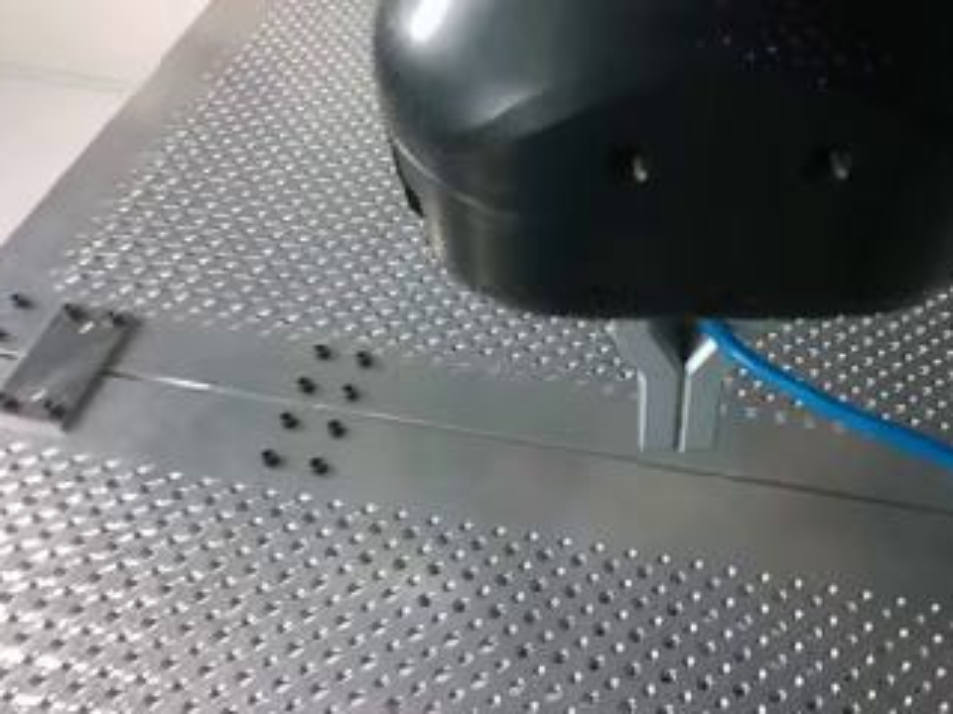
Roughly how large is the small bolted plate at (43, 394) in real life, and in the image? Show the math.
Actual span ≈ 9.8 cm
Edges: (20, 427), (101, 310)
Span in pixels = √((101 − 20)² + (427 − 310)²) = 142 px
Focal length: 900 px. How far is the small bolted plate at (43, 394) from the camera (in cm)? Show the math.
Distance = focal length × actual span ÷ span in pixels = 900 × 9.8 ÷ 142 = 62.1 cm
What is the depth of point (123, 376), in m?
0.59
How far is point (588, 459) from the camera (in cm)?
58.1
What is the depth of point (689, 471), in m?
0.58
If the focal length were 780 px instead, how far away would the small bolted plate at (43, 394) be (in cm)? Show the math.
Distance = focal length × actual span ÷ span in pixels = 780 × 9.8 ÷ 142 = 53.8 cm
